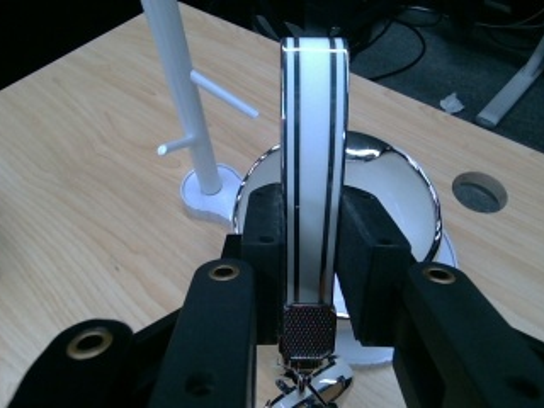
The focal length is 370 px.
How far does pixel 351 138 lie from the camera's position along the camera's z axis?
0.763 ft

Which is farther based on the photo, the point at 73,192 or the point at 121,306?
the point at 73,192

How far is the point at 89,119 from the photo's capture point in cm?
44.0

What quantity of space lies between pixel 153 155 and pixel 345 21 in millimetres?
1397

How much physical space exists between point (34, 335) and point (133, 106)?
272 mm

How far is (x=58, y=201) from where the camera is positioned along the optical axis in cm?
37.0

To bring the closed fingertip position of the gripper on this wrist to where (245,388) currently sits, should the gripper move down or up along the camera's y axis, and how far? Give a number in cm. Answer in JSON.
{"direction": "down", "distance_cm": 1.7}

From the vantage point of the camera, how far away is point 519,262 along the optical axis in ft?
0.992

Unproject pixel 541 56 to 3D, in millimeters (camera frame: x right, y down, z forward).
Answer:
(984, -537, 1317)

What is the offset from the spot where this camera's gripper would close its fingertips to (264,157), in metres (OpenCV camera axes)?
(-0.016, -0.038, 0.135)

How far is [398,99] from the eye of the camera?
427mm

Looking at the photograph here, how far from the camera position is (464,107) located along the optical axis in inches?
52.43

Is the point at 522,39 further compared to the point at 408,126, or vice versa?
the point at 522,39

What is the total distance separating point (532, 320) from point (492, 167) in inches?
6.06

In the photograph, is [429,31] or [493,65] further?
[429,31]

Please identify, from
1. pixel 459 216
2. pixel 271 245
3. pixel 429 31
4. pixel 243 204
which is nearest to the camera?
pixel 271 245

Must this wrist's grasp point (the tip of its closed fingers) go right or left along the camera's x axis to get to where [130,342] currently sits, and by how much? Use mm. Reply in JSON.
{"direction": "left", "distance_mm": 34}

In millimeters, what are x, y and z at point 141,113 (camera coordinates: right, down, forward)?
(-154, -108, 441)

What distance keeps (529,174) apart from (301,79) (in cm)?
36.5

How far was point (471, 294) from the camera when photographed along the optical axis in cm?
6.6

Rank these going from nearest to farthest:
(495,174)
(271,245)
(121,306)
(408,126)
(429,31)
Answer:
(271,245), (121,306), (495,174), (408,126), (429,31)

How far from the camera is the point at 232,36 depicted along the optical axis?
524 millimetres

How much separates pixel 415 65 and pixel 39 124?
143.8 cm

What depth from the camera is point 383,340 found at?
82mm

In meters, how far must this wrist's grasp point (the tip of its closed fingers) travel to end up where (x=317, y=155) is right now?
0.029

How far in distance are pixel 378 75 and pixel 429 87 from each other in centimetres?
20.2

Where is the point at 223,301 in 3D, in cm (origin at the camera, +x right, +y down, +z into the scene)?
(-0.8, 1.7, 6.4)
